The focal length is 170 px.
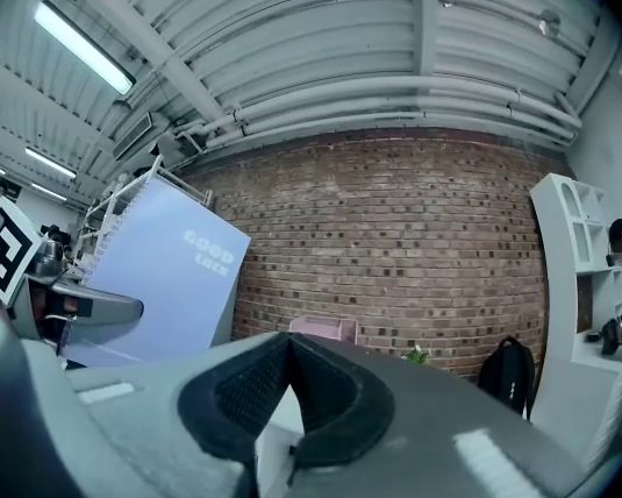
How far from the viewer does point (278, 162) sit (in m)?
1.474

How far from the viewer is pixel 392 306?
99.3 cm

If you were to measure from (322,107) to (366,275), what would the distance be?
1288mm

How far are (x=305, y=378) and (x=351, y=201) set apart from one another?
123.3 centimetres

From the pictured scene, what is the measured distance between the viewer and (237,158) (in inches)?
64.37

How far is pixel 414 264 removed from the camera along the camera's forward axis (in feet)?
3.353

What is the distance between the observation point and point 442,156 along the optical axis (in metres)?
1.138

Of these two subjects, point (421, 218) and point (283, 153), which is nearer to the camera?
point (421, 218)

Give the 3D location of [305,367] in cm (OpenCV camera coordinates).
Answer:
(-0.2, 6.7, 8.9)

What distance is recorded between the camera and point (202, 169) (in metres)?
1.754

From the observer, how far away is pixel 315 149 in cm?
141.3

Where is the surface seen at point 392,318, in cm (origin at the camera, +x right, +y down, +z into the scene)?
(48.8, 40.6, 97.6)

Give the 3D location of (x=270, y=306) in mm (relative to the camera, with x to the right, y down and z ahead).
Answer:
(-276, 401, 1160)

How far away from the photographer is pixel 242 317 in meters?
1.184

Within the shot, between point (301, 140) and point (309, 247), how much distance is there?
1.041 m

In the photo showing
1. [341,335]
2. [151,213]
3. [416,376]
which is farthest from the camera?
[341,335]

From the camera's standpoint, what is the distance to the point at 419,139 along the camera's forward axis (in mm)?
1219

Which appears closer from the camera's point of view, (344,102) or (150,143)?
(344,102)

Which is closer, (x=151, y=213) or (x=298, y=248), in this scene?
(x=151, y=213)

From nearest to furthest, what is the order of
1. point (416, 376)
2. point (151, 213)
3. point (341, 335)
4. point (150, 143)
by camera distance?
1. point (416, 376)
2. point (151, 213)
3. point (341, 335)
4. point (150, 143)

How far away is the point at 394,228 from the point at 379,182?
366 mm

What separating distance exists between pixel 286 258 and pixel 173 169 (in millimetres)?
1994

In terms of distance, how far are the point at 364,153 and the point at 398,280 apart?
99.6 cm
